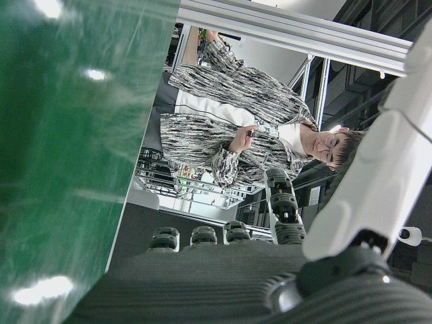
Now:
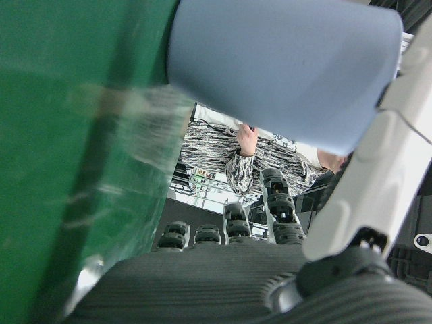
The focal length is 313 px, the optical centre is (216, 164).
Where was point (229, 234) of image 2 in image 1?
hidden
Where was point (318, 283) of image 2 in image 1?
on the gripper
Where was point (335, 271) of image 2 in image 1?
on the gripper
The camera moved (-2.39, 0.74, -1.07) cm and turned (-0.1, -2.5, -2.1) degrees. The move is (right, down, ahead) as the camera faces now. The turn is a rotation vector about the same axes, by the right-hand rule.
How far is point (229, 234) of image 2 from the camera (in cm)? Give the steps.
In image 1: hidden, so can't triangulate
Depth by eye ≈ 23.5 cm
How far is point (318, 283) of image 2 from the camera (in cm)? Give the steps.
In image 1: it moves with the camera, so can't triangulate
Depth by eye ≈ 7.2 cm
